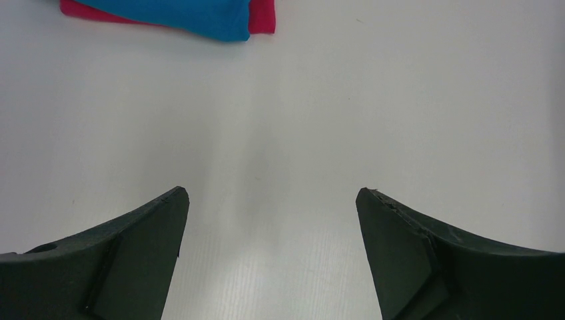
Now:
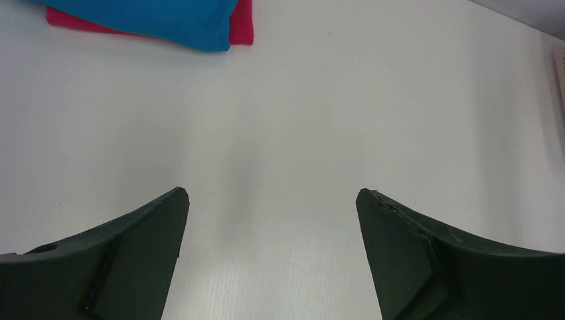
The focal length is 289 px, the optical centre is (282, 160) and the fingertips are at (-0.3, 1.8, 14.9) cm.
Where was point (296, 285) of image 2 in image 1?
[315, 292]
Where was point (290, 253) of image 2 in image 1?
[309, 259]
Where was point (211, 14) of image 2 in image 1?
[229, 0]
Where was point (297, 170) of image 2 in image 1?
[320, 168]
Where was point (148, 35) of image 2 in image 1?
[163, 24]
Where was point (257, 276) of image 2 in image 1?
[274, 282]
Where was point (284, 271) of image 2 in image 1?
[302, 277]
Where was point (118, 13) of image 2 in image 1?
[131, 1]
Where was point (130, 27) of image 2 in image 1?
[144, 16]
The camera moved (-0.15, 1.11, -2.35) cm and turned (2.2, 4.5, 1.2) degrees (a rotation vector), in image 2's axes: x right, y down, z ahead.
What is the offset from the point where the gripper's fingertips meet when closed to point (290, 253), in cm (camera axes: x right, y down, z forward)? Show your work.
In image 1: (309, 259)
Lens distortion: small
Without the rotation = (309, 259) rotated by (-2.2, -4.5, -1.2) degrees = (289, 271)
Parallax in y = 271 − 253 = 18 px
Pixels from centre = 271 − 160 = 111 px
Depth = (focal length × move down − pixels from centre × move ahead) ÷ parallax = (289 × 1.11 − 111 × (-2.35)) ÷ 18 = (320.79 − (-260.85)) ÷ 18 = 581.64 ÷ 18 = 32.3 cm
Right of the camera = (x − centre x) × depth ÷ focal length = (290 − 282) × 32.3 ÷ 289 = 0.9 cm
Down from the camera = (y − centre y) × depth ÷ focal length = (253 − 160) × 32.3 ÷ 289 = 10.4 cm
From the fingertips = (right, down, depth) − fingertips = (0.9, 10.4, 32.3) − (-0.3, 1.8, 14.9) = (1.2, 8.6, 17.4) cm
Between the fingers? no
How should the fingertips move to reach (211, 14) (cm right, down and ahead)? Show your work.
In image 1: (229, 0)
Lens distortion: small
Without the rotation = (229, 0) rotated by (-2.2, -4.5, -1.2) degrees = (203, 13)
Parallax in x = 203 − 211 = -8 px, too small to triangulate
Depth by eye ≈ 31.0 cm
Right of the camera ≈ -7.7 cm
Down from the camera ≈ -15.8 cm
From the fingertips = (right, down, depth) − fingertips = (-7.7, -15.8, 31.0) − (-0.3, 1.8, 14.9) = (-7.4, -17.6, 16.1) cm
Between the fingers? no
